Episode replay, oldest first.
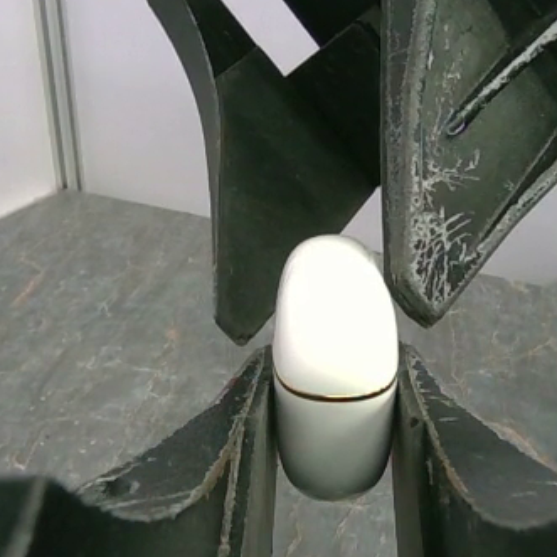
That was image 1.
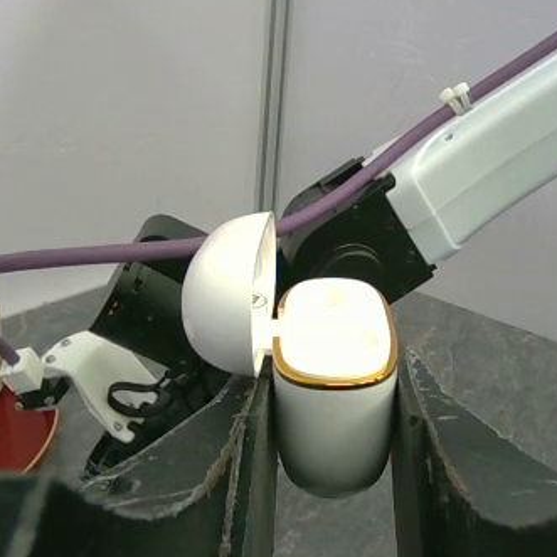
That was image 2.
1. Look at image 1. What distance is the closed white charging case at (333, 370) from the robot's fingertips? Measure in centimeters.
3.9 centimeters
